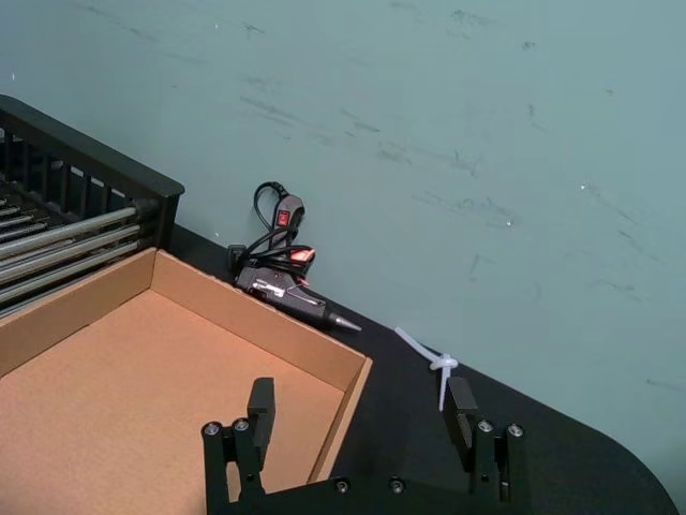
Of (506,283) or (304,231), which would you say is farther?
(304,231)

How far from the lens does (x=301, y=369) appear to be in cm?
34.4

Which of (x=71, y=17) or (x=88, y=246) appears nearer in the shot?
(x=88, y=246)

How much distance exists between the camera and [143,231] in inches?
12.94

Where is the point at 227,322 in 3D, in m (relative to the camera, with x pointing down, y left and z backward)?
(0.048, 0.098, -0.349)

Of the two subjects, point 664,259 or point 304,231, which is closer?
point 664,259

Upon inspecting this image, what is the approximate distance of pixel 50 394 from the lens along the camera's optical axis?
25.0 centimetres

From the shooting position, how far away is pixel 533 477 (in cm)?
33.3

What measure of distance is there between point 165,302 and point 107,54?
0.275 meters

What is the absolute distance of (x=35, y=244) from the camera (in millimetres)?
245

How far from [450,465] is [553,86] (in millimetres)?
298

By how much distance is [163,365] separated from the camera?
0.298 meters

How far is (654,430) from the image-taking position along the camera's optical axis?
396mm

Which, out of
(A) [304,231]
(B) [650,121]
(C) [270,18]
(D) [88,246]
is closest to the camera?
(D) [88,246]

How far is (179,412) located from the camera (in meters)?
0.271

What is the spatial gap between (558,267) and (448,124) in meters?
0.157

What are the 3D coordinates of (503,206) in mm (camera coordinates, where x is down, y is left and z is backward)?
(-49, -136, -363)

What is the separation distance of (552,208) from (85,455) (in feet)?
1.218

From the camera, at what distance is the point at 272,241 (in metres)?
0.391

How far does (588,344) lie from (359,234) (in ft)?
0.773

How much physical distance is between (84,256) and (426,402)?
292mm

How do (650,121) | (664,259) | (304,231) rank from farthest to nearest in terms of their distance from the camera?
(304,231) → (664,259) → (650,121)

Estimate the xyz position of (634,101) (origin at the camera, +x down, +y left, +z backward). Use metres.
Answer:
(-0.120, -0.214, -0.310)
